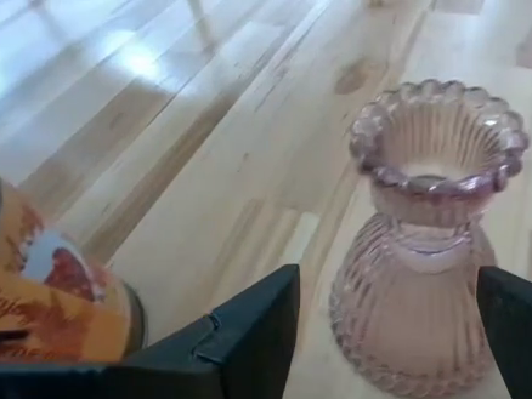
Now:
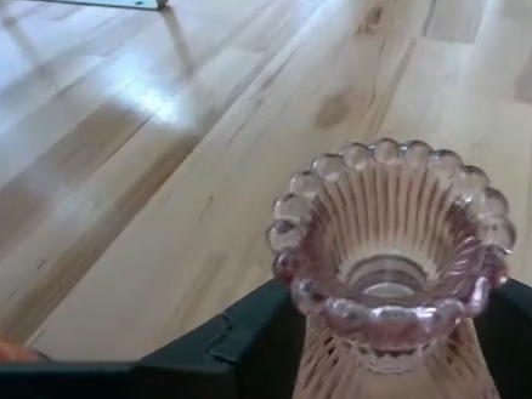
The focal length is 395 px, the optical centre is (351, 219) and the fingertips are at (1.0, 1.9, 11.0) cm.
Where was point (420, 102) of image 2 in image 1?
[431, 69]
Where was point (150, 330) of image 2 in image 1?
[204, 259]
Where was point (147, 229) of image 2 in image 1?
[191, 182]
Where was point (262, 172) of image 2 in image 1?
[290, 133]
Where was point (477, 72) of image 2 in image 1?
[483, 40]
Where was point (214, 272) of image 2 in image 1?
[254, 213]
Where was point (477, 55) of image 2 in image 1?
[483, 25]
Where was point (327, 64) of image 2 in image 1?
[343, 36]
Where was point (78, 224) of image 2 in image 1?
[131, 179]
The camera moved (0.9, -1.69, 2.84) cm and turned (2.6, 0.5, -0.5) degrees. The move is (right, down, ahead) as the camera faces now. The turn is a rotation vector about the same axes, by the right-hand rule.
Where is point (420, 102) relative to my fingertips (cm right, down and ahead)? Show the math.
Same point in image 1: (431, 69)
Lens distortion: small
Without the rotation = (431, 69) rotated by (-2.6, -0.5, 0.5) degrees = (427, 90)
Parallax in y = 90 - 102 = -12 px
Pixels from centre = 90 - 219 = -129 px
Depth = (focal length · move down - pixels from centre · move ahead) / parallax = (395 · (-1.69) - (-129) · 2.84) / (-12) = (-667.55 - (-366.36)) / (-12) = -301.19 / (-12) = 25.1 cm
Right of the camera = (x - centre x) · depth / focal length = (420 - 351) · 25.1 / 395 = 4.4 cm
Down from the camera = (y - centre y) · depth / focal length = (102 - 219) · 25.1 / 395 = -7.4 cm
Offset = (right, down, depth) - fingertips = (4.4, -7.4, 25.1) - (1.0, 1.9, 11.0) = (3.4, -9.3, 14.1) cm
Would closing now pinch that exact spot? no
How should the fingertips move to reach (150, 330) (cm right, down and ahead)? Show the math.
Same point in image 1: (204, 259)
Lens distortion: small
Without the rotation = (204, 259) rotated by (-2.6, -0.5, 0.5) degrees = (199, 276)
Parallax in y = 276 - 330 = -54 px
Pixels from centre = 276 - 219 = 57 px
Depth = (focal length · move down - pixels from centre · move ahead) / parallax = (395 · (-1.69) - 57 · 2.84) / (-54) = (-667.55 - 161.88) / (-54) = -829.43 / (-54) = 15.4 cm
Right of the camera = (x - centre x) · depth / focal length = (150 - 351) · 15.4 / 395 = -7.8 cm
Down from the camera = (y - centre y) · depth / focal length = (330 - 219) · 15.4 / 395 = 4.3 cm
Offset = (right, down, depth) - fingertips = (-7.8, 4.3, 15.4) - (1.0, 1.9, 11.0) = (-8.8, 2.4, 4.4) cm
Would closing now pinch that exact spot? no
